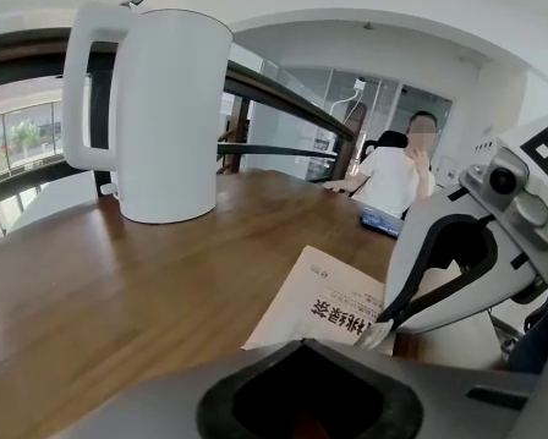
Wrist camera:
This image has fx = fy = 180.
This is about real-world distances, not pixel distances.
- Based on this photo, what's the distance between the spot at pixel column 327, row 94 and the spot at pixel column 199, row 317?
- 433.7 centimetres
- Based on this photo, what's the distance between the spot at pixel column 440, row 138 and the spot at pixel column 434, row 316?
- 364.4 centimetres
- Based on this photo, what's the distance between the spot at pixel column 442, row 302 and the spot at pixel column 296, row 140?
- 446.3 centimetres
